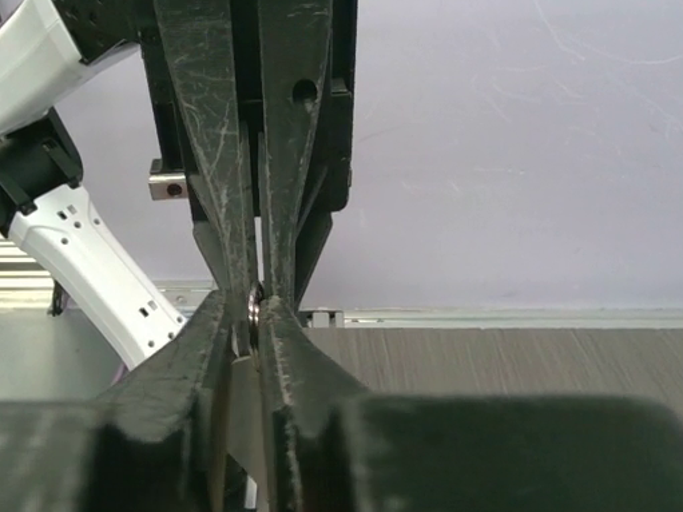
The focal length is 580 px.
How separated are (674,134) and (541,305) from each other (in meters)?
0.265

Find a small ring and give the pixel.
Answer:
[249,306]

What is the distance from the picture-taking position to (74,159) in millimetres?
460

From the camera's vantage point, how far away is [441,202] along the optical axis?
2.433 feet

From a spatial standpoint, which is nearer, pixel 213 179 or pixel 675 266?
pixel 213 179

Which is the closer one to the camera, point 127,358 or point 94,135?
point 127,358

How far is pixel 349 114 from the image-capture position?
0.667 feet

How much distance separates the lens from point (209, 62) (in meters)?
0.161

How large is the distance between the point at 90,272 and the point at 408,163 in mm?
406

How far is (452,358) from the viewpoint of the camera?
70.0 cm

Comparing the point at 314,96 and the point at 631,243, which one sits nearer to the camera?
the point at 314,96

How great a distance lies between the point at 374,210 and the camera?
74.4 centimetres

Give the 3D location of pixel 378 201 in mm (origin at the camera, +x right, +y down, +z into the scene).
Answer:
(44, -69, 737)

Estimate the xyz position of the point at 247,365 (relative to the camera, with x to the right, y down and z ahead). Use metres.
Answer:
(-0.026, 0.030, 0.157)

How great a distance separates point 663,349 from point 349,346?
357 mm

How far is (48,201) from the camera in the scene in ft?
1.437

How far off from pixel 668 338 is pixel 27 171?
718mm

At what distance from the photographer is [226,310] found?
13.3 cm
